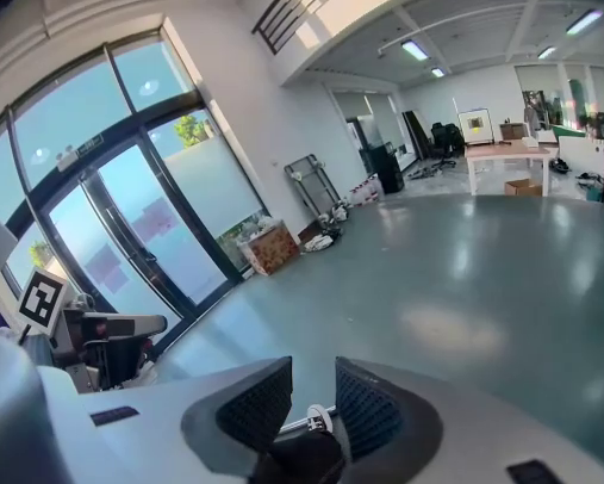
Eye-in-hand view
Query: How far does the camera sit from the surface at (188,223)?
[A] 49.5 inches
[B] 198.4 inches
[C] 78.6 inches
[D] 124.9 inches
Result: C
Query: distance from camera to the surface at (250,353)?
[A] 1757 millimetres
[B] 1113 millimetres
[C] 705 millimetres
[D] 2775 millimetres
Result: B
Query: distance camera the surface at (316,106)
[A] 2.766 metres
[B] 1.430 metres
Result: A
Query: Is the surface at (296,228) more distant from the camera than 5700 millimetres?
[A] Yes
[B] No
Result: B
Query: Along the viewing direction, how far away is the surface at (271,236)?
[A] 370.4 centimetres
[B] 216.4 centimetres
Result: B
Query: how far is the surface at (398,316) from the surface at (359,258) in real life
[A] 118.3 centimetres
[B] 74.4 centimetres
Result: B
